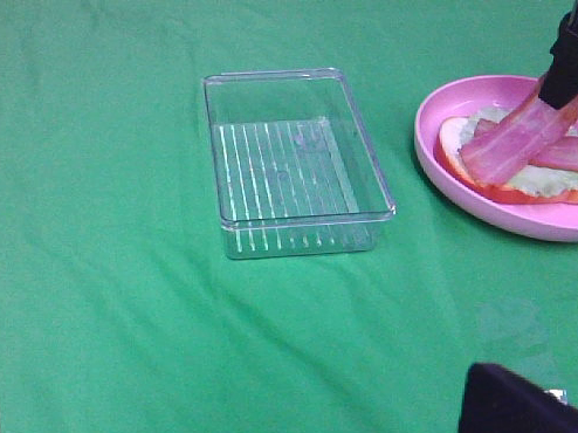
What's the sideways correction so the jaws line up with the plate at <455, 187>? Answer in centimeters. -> right by 19.3 cm
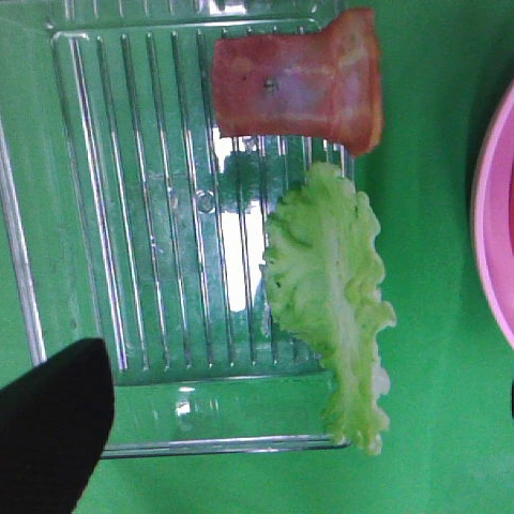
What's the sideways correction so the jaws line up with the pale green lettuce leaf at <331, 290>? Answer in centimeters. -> right by 1.0 cm
